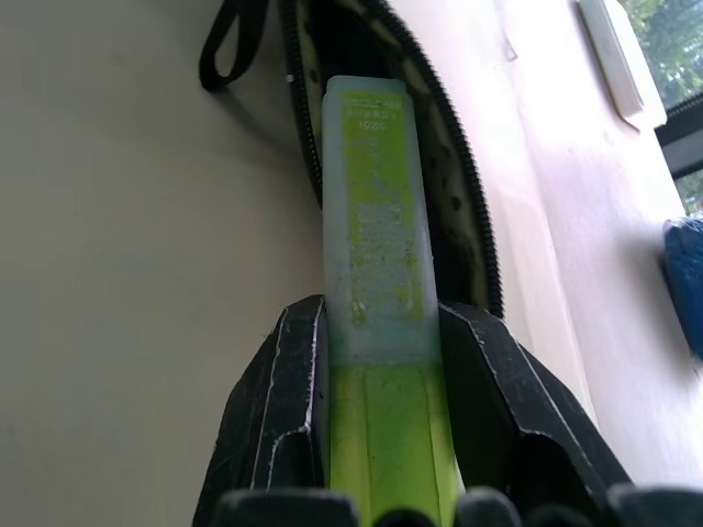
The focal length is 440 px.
[request] Give me the range from the camera to the surface at (422, 254).
[reply] That's 3.8 inches.
[request] Between the surface at (529, 254) and the highlighter at pixel (374, 220), which is further from where the shot was taken?
[reply] It would be the surface at (529, 254).
[request] Which is the more faraway one, the surface at (310, 87) or the surface at (354, 153)?
[reply] the surface at (310, 87)
[request] Estimate the camera's range to the surface at (376, 29).
[reply] About 4.5 inches.
[request] Please tell me the depth of the surface at (561, 291) as seen from the camera.
[reply] It's about 9.9 inches away.
